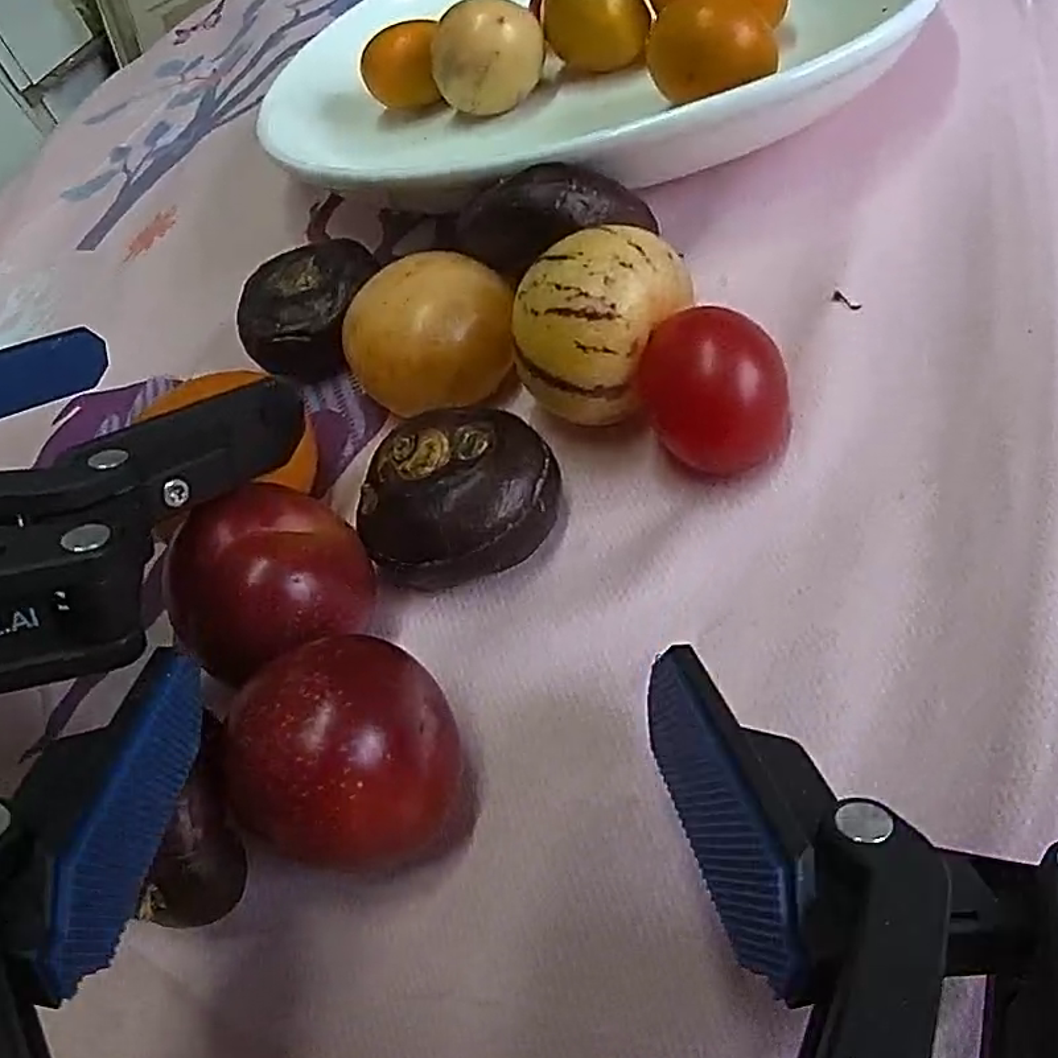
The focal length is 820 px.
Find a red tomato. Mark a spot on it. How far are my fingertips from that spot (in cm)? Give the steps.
Where the fingertips would meet: at (434, 676), depth ≈ 12.9 cm
Red tomato: at (712, 382), depth ≈ 13.7 cm
Forward = object depth − fingertip depth = 13.7 − 12.9 = 0.8 cm
Right of the fingertips ≈ 4.9 cm
Down from the fingertips ≈ -4.9 cm
Distance = √(forward² + right² + down²) = √(0.8² + 4.9² + (-4.9)²) = 7.0 cm
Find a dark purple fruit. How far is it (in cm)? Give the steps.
Pixel: (462, 489)
Opposite edges: (357, 523), (557, 465)
Span in the image = √((557 − 357)² + (523 − 465)²) = 208 px
Physical span ≈ 4.0 cm
Depth = focal length × physical span / span in the image = 820 × 4.0 / 208 = 15.8 cm
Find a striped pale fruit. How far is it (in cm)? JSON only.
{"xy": [595, 299], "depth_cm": 14.5}
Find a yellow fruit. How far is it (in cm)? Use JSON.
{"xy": [712, 42], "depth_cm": 18.8}
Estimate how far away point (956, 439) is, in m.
0.129
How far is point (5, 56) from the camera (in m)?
1.247
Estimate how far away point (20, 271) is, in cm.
39.8
